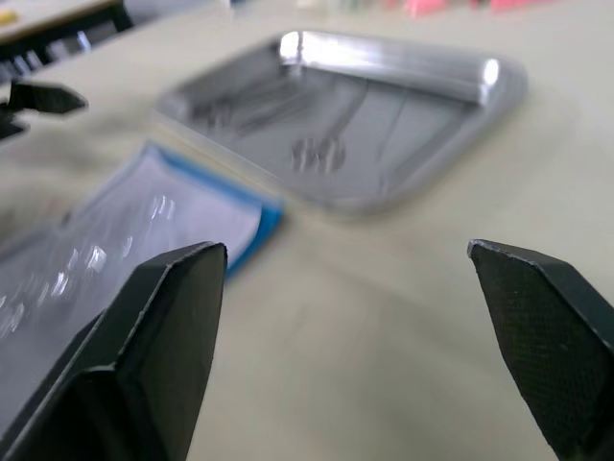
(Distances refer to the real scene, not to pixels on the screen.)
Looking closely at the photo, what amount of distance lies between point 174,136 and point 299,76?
0.525 feet

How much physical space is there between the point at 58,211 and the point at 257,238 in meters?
0.199

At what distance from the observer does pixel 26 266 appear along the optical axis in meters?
0.257

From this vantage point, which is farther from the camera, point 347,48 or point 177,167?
point 347,48

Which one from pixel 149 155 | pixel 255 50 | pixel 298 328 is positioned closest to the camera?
pixel 298 328

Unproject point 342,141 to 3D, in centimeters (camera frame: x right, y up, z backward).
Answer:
(2.8, 6.8, -30.2)

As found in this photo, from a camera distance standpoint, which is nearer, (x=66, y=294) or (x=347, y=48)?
(x=66, y=294)

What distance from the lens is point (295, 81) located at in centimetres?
42.3

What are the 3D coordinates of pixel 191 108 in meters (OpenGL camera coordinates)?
(-0.121, 0.124, -0.392)

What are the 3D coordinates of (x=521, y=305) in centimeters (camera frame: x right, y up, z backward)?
(4.4, -1.6, -7.7)

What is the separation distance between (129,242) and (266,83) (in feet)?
0.859

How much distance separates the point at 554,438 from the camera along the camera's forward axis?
0.068 meters

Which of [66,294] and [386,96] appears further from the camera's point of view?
[386,96]

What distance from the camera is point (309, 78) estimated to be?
0.421 meters

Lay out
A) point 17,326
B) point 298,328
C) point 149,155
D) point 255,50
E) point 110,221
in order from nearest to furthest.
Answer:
point 298,328, point 17,326, point 110,221, point 149,155, point 255,50

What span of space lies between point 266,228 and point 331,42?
265 mm

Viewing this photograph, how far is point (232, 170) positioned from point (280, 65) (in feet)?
0.655

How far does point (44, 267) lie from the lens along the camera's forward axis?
0.252 metres

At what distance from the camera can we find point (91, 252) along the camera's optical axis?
25.4cm

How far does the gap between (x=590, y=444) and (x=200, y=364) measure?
0.070m

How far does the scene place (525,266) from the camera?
7.5 cm

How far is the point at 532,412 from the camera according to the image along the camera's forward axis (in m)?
0.075

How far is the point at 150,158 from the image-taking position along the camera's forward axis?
0.331m
